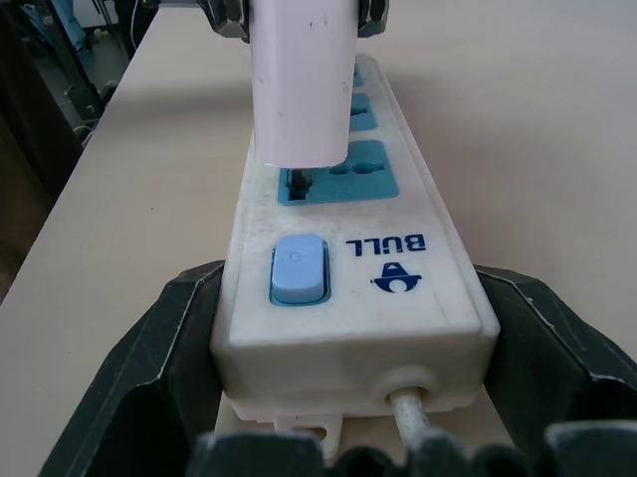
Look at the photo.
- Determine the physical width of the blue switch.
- 0.011 meters
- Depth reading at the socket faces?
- 0.111 meters
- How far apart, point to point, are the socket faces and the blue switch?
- 0.045 meters
